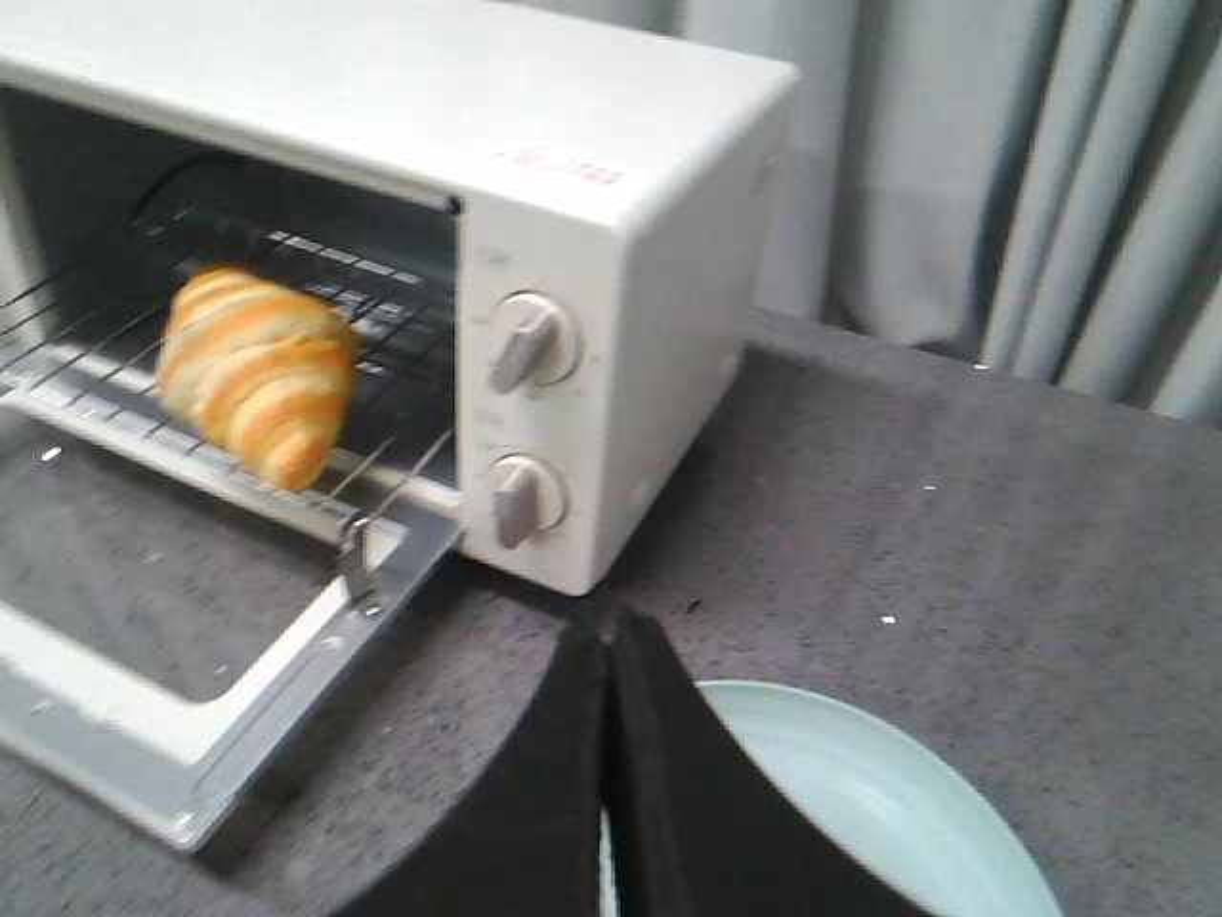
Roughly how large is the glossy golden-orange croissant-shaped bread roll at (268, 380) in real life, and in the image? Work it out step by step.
Physical size ~ 8.2 cm
Edges: (164, 342), (346, 409)
Apparent size = sqrt((346 - 164)**2 + (409 - 342)**2) = 194 px
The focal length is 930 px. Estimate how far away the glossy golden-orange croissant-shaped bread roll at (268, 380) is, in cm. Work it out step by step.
Depth = focal length * physical size / apparent size = 930 * 8.2 / 194 = 39.3 cm
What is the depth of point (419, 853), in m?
0.068
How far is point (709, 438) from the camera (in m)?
0.551
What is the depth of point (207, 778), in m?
0.323
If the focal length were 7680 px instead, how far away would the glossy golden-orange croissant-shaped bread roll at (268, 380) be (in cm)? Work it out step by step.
Depth = focal length * physical size / apparent size = 7680 * 8.2 / 194 = 324.6 cm
